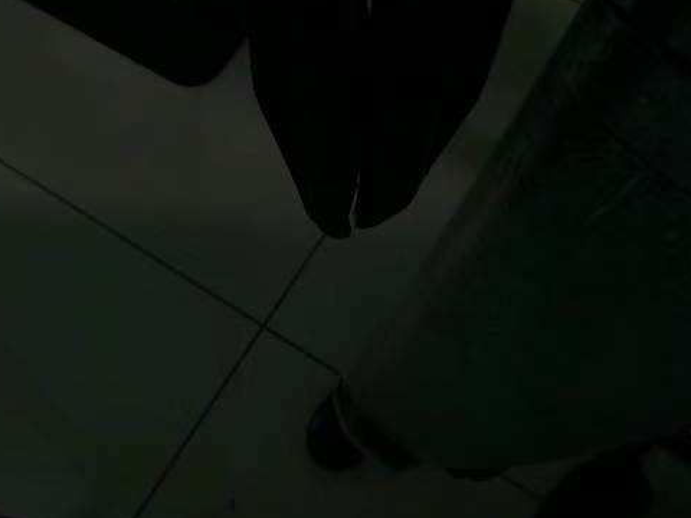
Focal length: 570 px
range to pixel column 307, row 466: 54.3 cm.
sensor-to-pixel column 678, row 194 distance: 9.3 cm.
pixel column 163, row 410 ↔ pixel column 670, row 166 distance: 54.8 cm.
